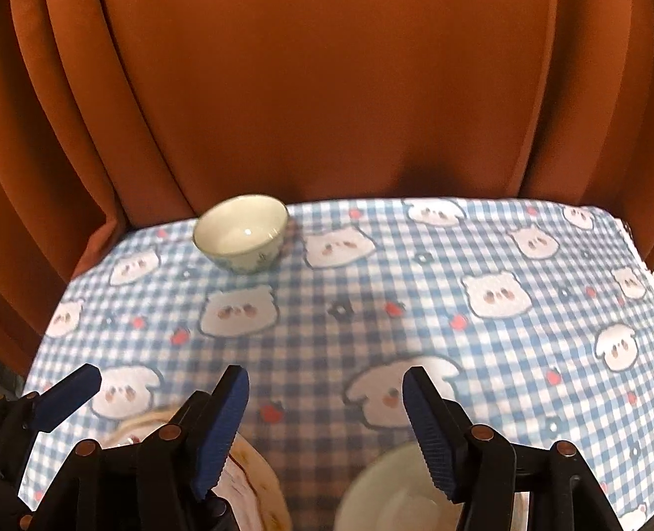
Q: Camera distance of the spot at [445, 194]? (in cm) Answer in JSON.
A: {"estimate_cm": 50.2}
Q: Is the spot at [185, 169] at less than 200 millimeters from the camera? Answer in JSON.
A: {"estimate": false}
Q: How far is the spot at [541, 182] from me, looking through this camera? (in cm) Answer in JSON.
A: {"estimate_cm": 47.0}
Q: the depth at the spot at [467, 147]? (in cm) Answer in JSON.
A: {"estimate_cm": 42.8}
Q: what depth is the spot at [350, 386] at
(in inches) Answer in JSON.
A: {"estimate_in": 11.3}
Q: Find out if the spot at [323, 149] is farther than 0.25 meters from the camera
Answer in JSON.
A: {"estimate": true}
